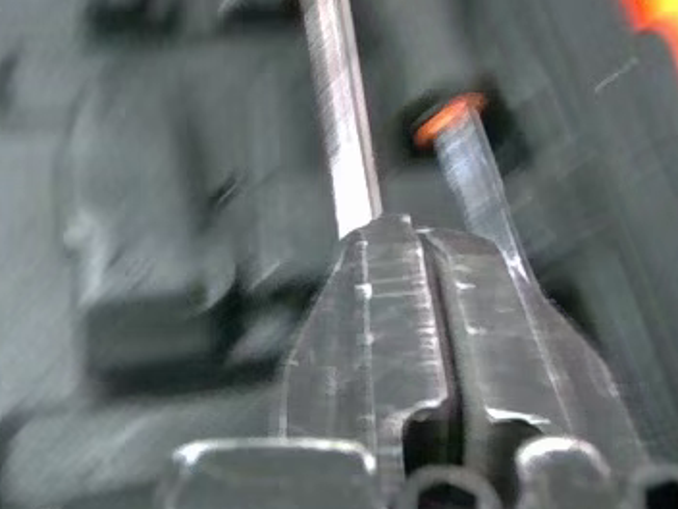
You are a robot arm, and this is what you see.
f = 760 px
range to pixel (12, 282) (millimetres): 134
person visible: N
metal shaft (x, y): (336, 72)
